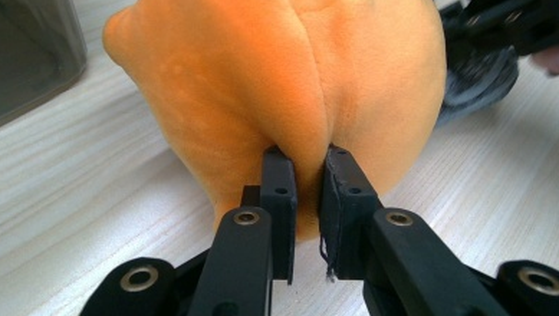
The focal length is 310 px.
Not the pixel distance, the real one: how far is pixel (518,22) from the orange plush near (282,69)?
12.7 centimetres
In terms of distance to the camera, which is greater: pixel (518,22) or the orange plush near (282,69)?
pixel (518,22)
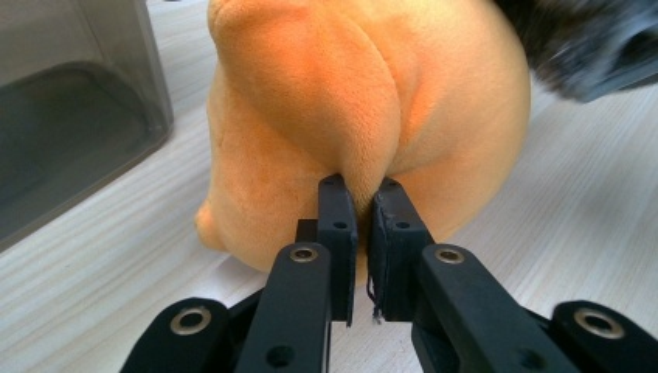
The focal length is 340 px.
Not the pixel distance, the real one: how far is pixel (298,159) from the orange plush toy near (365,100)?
2.4 centimetres
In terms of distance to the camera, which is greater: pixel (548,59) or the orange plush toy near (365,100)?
pixel (548,59)
